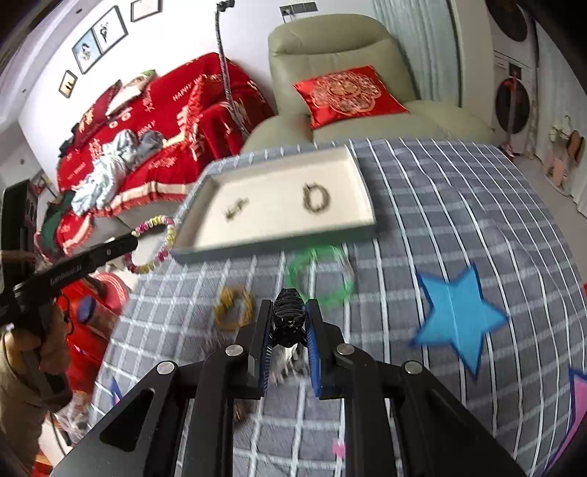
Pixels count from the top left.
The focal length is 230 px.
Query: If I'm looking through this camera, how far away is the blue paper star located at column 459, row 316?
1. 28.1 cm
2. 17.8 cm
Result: 2. 17.8 cm
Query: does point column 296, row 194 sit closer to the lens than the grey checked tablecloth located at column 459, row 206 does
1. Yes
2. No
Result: 2. No
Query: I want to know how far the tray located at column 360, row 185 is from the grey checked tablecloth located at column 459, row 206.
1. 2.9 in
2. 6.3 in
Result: 2. 6.3 in
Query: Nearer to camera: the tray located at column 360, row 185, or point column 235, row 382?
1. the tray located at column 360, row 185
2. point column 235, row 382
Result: 2. point column 235, row 382
